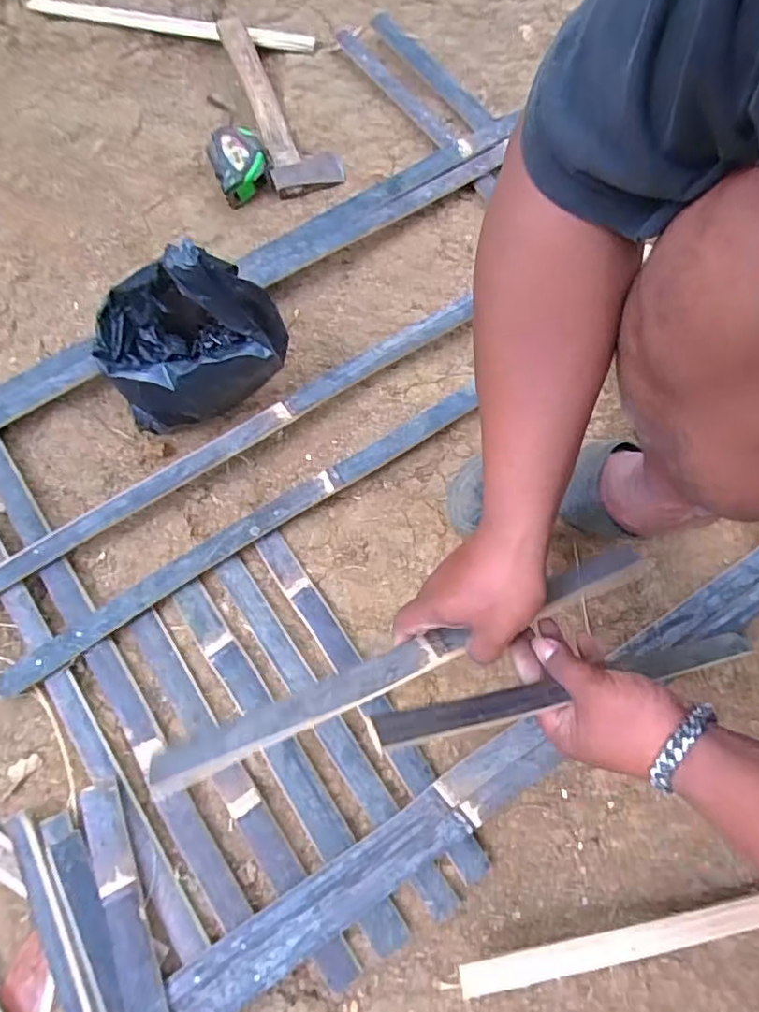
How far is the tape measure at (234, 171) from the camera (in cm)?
72.3
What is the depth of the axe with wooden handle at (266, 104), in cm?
75.9
